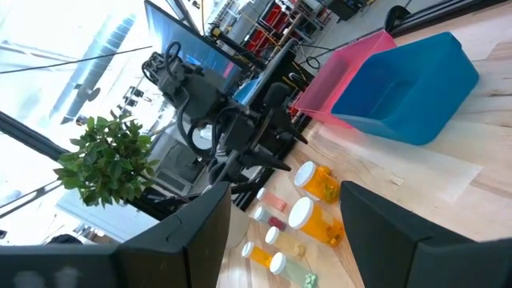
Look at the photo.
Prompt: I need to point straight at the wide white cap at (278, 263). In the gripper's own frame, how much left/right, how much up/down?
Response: 0.015 m right, then 0.224 m down

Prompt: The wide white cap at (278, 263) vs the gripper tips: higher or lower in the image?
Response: lower

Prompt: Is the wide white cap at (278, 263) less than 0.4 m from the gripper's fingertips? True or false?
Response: true

